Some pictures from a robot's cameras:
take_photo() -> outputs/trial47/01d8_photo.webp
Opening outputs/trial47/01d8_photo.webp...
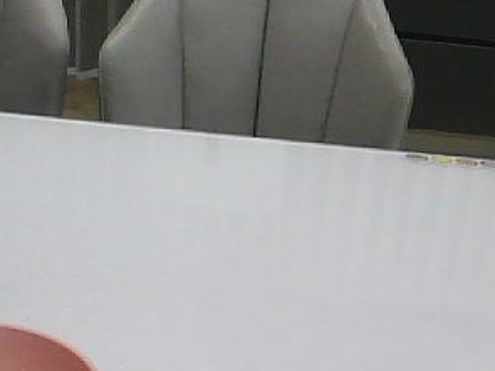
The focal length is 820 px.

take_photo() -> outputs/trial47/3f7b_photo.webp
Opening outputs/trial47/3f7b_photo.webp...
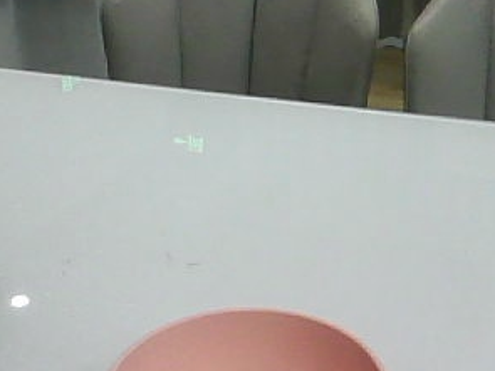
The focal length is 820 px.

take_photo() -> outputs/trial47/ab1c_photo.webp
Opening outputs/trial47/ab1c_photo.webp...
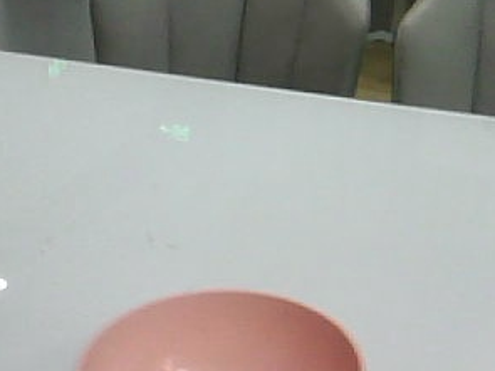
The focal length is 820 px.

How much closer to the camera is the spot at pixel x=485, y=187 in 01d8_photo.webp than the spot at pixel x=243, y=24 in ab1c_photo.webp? 24.4 in
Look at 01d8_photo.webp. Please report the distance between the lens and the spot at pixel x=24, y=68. 51.1 in
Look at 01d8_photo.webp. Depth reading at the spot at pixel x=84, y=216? 26.8 in
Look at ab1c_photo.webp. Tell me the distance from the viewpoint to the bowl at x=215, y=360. 17.0 in
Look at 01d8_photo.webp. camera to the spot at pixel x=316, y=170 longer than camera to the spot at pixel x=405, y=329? yes
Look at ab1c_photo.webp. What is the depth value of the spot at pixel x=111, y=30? 56.1 in
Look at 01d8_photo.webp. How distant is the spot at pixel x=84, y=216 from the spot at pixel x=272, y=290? 7.3 in
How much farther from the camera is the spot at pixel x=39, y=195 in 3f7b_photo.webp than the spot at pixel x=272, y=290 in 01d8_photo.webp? 5.8 in
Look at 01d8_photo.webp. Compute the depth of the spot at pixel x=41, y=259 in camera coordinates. 23.5 in
